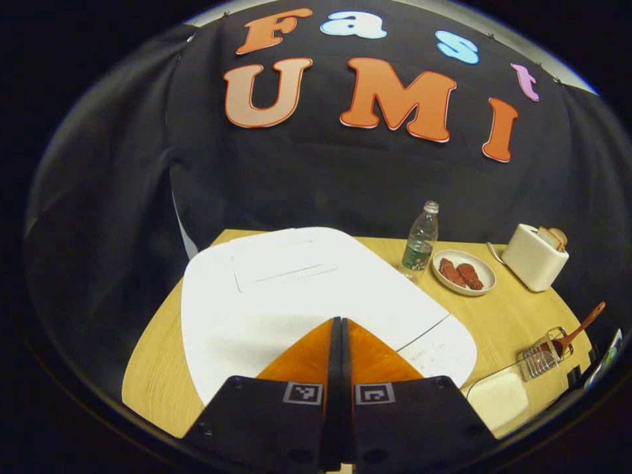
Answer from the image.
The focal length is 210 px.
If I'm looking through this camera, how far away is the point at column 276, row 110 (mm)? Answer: 552 mm
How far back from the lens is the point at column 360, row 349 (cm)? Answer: 10 cm
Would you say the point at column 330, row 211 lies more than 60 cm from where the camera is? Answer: yes
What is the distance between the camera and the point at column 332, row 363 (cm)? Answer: 9 cm
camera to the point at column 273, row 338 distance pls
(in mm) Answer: 166 mm
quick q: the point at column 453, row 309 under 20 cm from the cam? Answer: no
